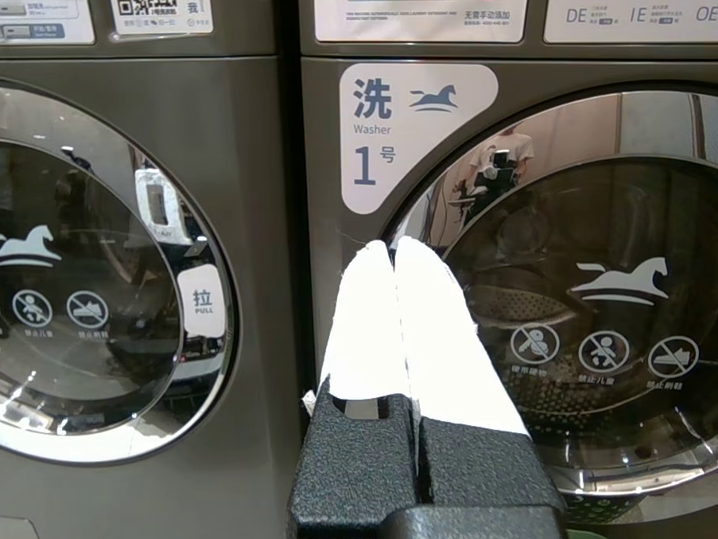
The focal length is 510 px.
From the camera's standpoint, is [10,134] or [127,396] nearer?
[10,134]

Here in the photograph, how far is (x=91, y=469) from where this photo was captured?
2.543ft

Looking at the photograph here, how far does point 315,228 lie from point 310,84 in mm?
158

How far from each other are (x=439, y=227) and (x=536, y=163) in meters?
0.114

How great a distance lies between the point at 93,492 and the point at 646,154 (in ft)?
2.885

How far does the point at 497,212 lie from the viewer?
540 mm

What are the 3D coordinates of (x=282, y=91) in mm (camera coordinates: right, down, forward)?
(-83, -195, 570)

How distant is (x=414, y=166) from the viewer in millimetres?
529

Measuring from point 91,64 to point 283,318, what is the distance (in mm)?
360

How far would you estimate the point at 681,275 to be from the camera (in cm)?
55.2

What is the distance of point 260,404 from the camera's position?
71.9cm

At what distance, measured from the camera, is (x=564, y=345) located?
1.957ft

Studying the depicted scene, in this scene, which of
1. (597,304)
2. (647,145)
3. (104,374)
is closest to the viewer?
(647,145)

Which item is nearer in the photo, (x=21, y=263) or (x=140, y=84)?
(x=140, y=84)

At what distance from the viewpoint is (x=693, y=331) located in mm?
577

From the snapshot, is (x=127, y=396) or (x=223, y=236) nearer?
(x=223, y=236)

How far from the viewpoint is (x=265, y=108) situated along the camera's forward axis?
56.5cm

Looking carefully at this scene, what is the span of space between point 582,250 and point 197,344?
1.564 feet

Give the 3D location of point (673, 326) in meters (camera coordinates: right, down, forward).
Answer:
(0.349, 0.064, 0.576)

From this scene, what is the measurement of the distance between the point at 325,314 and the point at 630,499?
1.491ft

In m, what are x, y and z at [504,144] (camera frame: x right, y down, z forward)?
(0.141, -0.121, 0.507)

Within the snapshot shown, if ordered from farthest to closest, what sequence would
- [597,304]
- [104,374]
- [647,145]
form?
1. [104,374]
2. [597,304]
3. [647,145]

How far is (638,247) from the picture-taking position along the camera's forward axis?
0.542 metres
